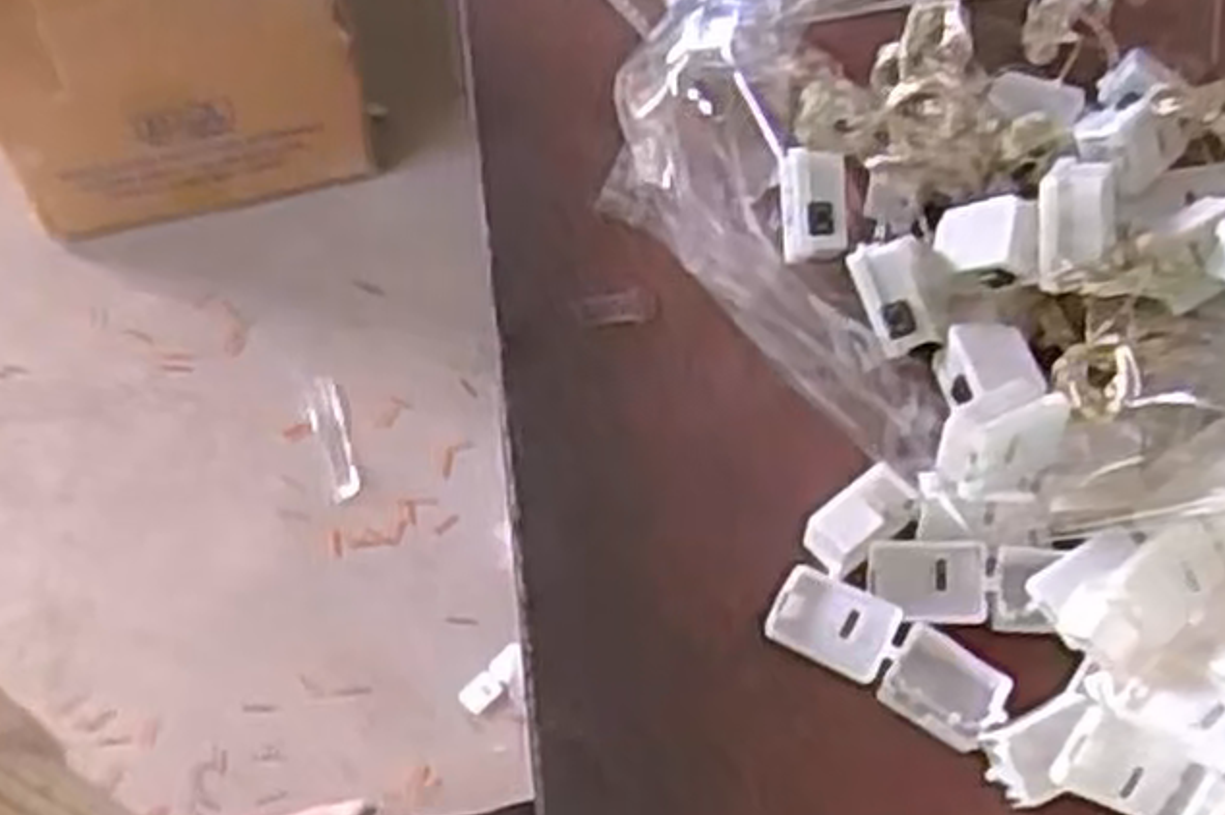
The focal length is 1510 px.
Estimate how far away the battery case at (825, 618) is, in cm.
34.8
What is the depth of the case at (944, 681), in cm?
34.2
